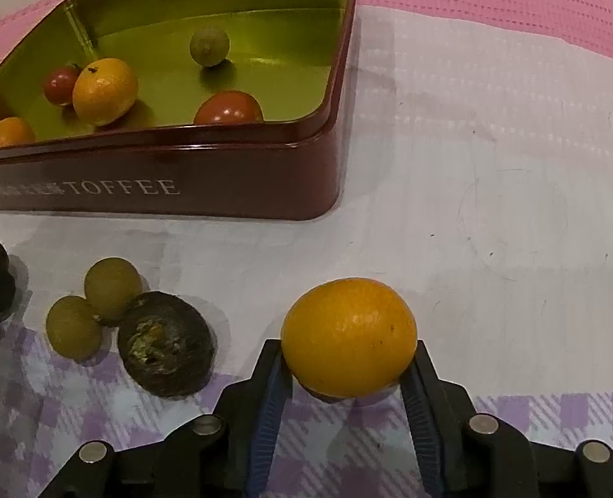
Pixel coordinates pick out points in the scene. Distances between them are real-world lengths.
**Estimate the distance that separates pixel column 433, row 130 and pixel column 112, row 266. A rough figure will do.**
~0.15 m

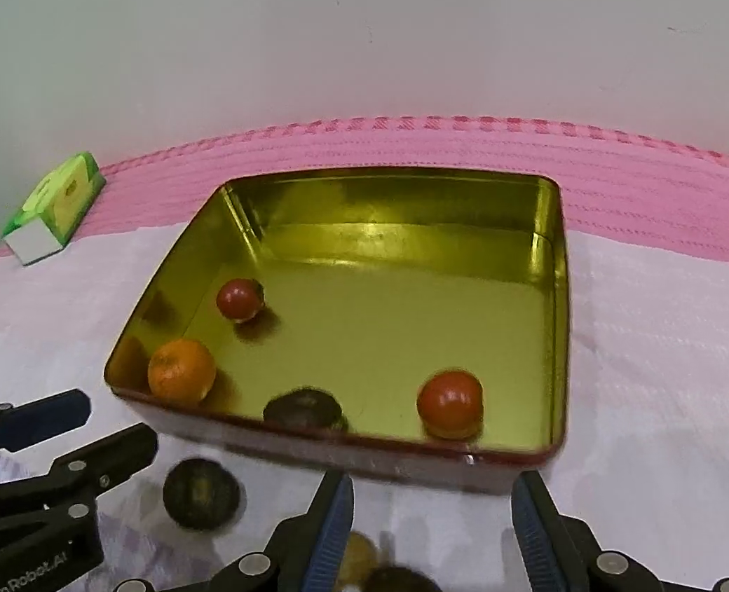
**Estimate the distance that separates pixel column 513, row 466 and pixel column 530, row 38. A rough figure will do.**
~0.35 m

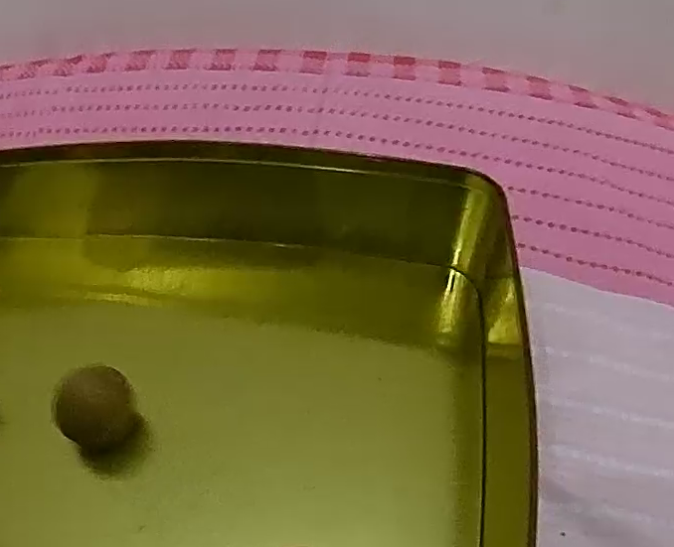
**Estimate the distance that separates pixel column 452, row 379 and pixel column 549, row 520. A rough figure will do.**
~0.06 m

